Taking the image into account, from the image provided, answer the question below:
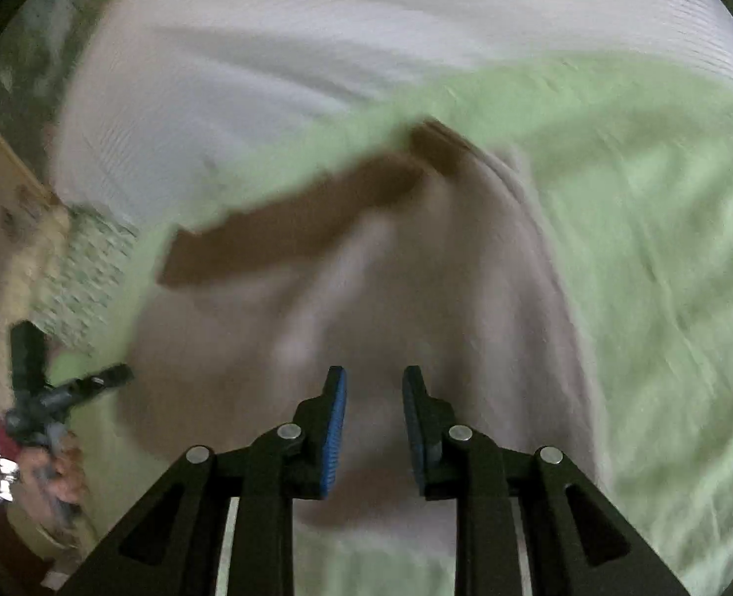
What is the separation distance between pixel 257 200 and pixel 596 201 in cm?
30.8

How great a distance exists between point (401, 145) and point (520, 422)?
0.210 m

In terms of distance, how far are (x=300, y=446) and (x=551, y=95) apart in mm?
264

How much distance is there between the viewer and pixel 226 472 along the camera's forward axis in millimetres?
67

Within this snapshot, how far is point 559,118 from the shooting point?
15.6 centimetres

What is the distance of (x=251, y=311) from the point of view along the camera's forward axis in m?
0.210

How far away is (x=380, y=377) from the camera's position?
147 millimetres

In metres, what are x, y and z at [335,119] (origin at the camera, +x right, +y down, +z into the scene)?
(-0.032, -0.177, 0.265)

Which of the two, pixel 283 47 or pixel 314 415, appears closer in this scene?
pixel 314 415

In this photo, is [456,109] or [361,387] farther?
[456,109]

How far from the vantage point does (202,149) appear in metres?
0.329

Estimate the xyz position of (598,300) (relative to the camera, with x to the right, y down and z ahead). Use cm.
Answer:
(10.8, 0.1, 11.3)

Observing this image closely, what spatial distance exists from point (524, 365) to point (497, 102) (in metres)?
0.192

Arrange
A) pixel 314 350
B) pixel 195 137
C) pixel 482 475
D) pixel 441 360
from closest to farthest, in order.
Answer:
pixel 482 475 < pixel 441 360 < pixel 314 350 < pixel 195 137

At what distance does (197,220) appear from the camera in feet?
1.213

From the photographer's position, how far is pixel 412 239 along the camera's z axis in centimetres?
16.6

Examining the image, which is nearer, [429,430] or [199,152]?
[429,430]

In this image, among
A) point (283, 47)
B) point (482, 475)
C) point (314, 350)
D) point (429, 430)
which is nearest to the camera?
point (482, 475)

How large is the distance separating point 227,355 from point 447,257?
0.544 ft

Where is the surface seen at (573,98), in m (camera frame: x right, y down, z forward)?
(0.153, -0.151, 0.152)

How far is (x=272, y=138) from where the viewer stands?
30.8 cm

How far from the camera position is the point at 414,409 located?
0.094m

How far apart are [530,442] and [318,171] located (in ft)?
0.877
